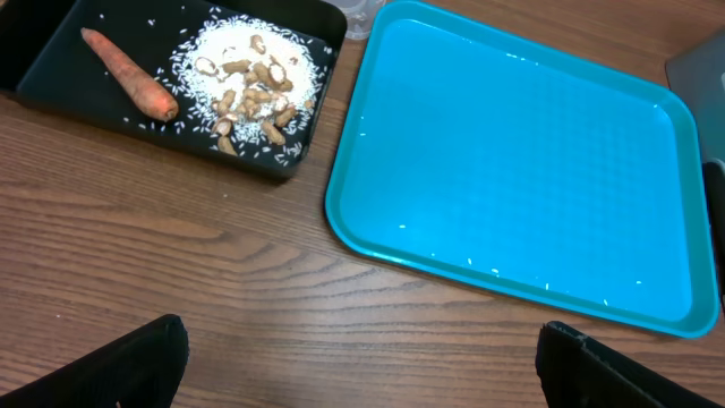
What is the forward (approach-axis) distance from the jaw tips to the black tray at (53,78)?

26.9 cm

lateral delta fingertips to the black tray at (53,78)

27.6 cm to the left

Which way in the onboard image, up or down, gets the tool pointing at the black tray at (53,78)?

Up

